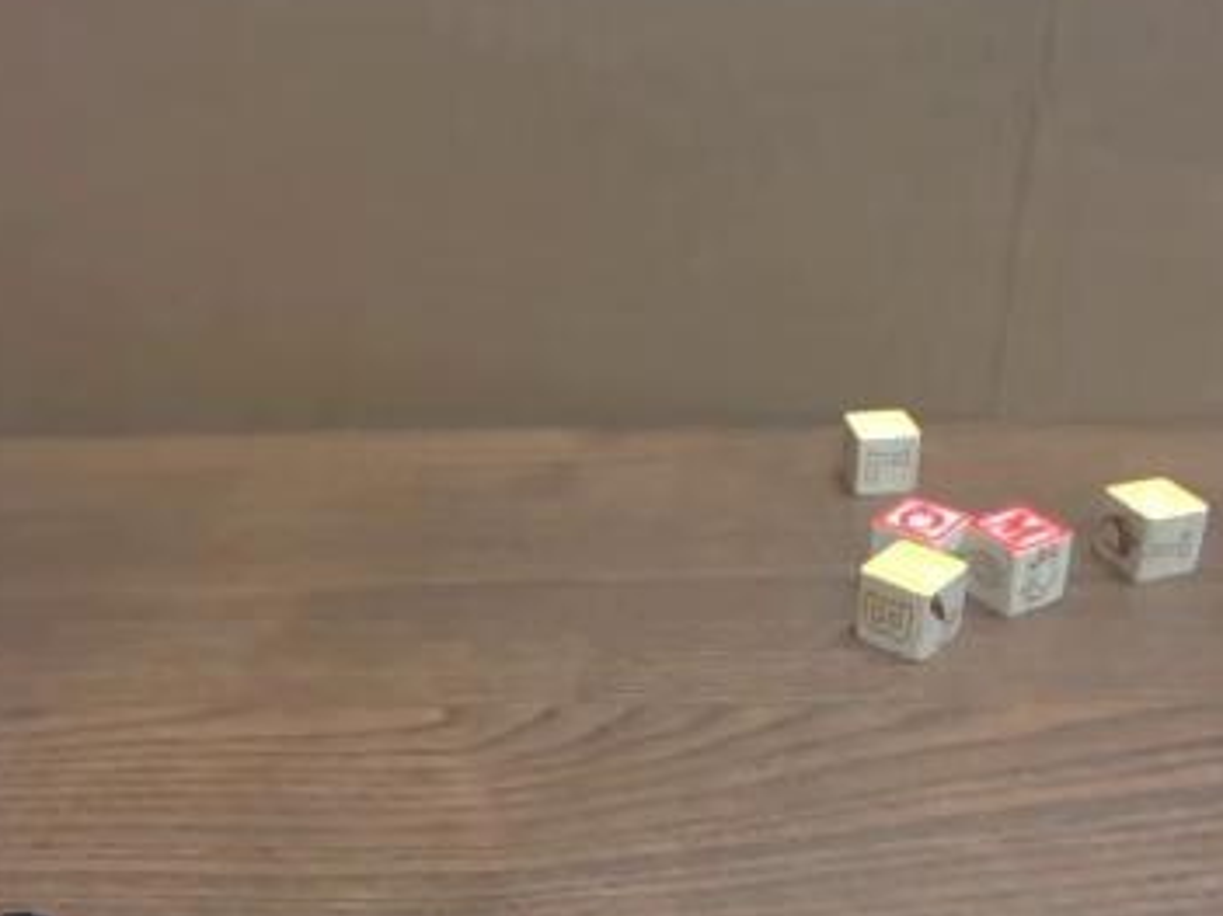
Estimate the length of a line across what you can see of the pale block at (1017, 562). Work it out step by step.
Real size ≈ 4.3 cm
Opposite edges: (1017, 506), (1017, 614)
Size in pixels = 614 - 506 = 108 px
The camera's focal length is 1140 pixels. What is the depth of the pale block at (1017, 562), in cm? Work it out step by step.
Distance = focal length * real size / size in pixels = 1140 * 4.3 / 108 = 45.4 cm
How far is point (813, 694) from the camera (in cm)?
40.5
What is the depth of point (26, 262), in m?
0.61
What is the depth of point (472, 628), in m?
0.45
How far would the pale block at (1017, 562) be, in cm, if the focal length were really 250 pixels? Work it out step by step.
Distance = focal length * real size / size in pixels = 250 * 4.3 / 108 = 10.0 cm
